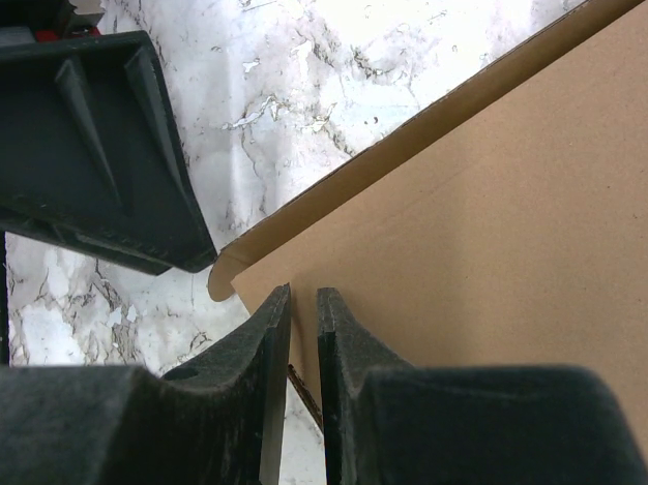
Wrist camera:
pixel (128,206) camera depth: 0.129 m.
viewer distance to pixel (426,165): 0.143 m.
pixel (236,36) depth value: 0.189 m.
